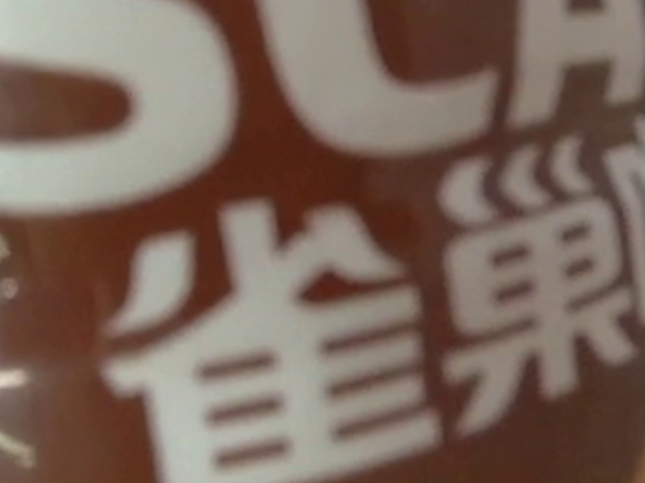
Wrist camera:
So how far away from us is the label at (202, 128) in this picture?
~51 millimeters

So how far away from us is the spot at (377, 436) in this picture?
~54 millimeters

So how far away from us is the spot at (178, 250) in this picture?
~51 millimeters

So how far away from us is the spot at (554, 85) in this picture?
~59 millimeters

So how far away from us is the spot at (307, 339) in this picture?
~52 millimeters

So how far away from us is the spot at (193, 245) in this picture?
~51 millimeters

